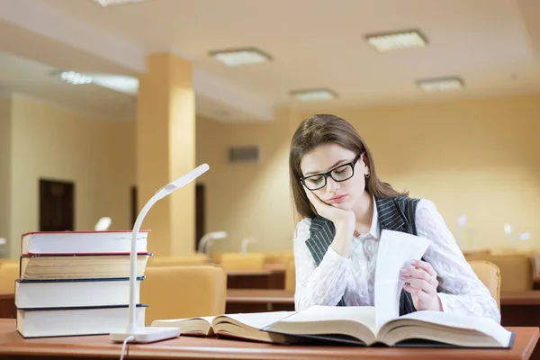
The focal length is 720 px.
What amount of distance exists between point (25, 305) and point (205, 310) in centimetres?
71

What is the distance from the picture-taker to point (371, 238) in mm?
2012

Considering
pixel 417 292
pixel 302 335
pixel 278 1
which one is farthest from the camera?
pixel 278 1

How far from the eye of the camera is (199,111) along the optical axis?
36.4 ft

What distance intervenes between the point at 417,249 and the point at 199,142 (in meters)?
11.7

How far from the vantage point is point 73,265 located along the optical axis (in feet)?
5.52

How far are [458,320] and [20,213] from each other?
34.1 ft

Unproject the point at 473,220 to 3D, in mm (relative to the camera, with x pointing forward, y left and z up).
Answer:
(11859, -3338, -671)

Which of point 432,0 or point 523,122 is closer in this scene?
point 432,0

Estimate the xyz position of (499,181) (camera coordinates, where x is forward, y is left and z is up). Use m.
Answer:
(11.76, -3.72, -0.02)

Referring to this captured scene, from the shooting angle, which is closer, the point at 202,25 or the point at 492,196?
the point at 202,25

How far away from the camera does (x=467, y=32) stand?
8.16m

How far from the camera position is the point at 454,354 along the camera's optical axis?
3.92ft

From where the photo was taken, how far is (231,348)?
1.31m

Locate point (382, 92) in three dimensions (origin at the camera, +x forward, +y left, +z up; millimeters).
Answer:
(11359, -1772, 1376)

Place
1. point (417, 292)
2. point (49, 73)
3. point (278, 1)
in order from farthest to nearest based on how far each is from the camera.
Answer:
point (49, 73) → point (278, 1) → point (417, 292)

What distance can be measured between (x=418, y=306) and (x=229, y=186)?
11.1m

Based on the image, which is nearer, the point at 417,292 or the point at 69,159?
the point at 417,292

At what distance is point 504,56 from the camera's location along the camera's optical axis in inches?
367

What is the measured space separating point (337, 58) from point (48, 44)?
364 cm

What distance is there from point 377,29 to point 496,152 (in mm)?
4769

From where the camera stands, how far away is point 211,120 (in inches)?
510

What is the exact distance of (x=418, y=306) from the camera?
1699 millimetres
